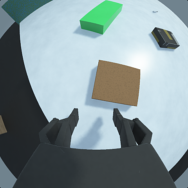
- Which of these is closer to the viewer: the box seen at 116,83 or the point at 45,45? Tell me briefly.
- The box seen at 116,83 is nearer the lens.
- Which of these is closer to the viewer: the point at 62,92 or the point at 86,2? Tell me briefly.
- The point at 62,92 is nearer the lens.
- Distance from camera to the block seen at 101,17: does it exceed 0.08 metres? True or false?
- True
